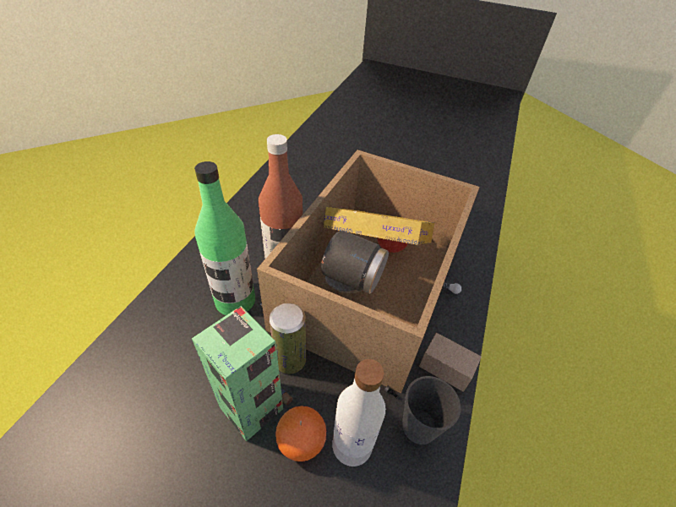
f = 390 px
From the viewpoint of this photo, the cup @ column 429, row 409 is 61.4 centimeters away.
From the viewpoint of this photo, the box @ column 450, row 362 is 63.7 centimeters away.
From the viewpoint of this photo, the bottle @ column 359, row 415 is 45.6 centimeters away.
